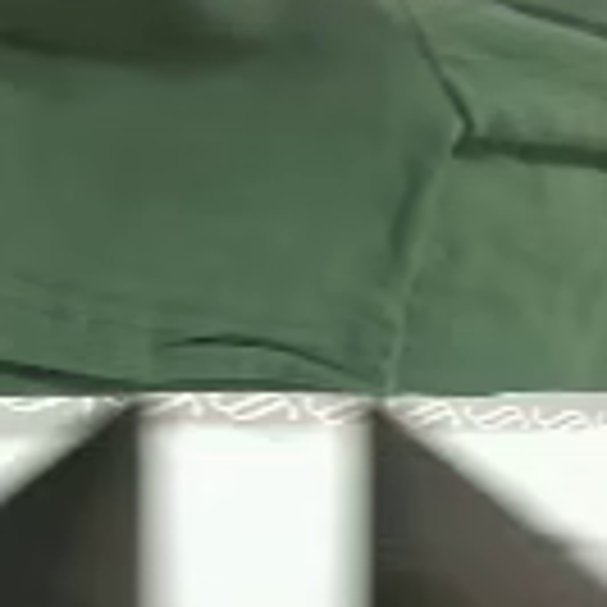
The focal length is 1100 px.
Question: the depth at pixel [280, 134]? No need to be exact. Tell me briefly.
Answer: Somewhere near 318 millimetres.

Question: Camera-to-pixel [417, 148] range? No need to be exact. Tell me briefly.
Answer: 341 millimetres.

Question: Would pixel [522, 276] be more than 520 millimetres from the camera in this shot?
Answer: No.

Question: Is pixel [371, 362] nearer to the camera than pixel [157, 180], or the other way round? Tell me briefly.
Answer: Pixel [157, 180] is the nearer one.

